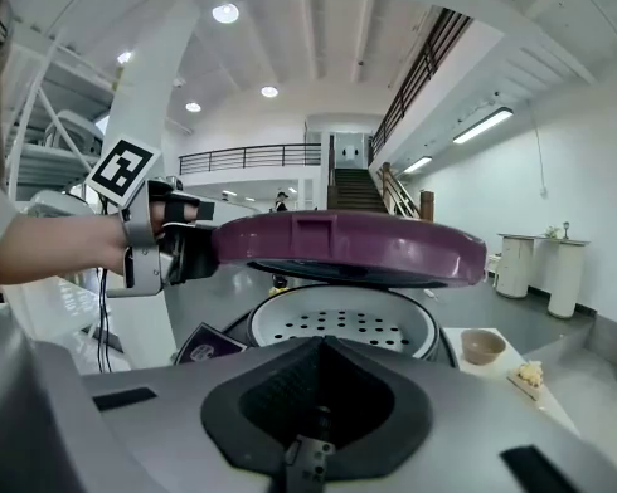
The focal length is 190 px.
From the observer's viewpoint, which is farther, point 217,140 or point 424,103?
point 217,140

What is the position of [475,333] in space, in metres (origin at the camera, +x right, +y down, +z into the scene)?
(0.448, 0.243, 0.379)

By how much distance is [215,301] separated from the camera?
2037 millimetres

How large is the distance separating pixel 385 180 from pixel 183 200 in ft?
15.392

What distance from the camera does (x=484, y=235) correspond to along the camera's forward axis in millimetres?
2442

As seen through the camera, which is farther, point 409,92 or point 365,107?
point 365,107

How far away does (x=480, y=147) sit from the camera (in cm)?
228.7

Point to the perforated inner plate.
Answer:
(343, 327)

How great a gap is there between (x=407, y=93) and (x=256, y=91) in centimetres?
591.0

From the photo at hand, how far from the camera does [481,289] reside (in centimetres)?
185.5

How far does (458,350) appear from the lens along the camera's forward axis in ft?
1.232

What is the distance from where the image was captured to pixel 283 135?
21.548 ft

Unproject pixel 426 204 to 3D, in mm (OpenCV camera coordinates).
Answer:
(1621, -590, 2308)

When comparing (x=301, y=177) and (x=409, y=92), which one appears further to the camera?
(x=301, y=177)

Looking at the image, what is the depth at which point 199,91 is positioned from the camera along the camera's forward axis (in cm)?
541.6

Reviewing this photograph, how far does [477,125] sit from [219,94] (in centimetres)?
842.2

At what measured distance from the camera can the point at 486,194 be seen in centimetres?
231.5

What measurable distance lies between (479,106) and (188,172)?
352.47 inches
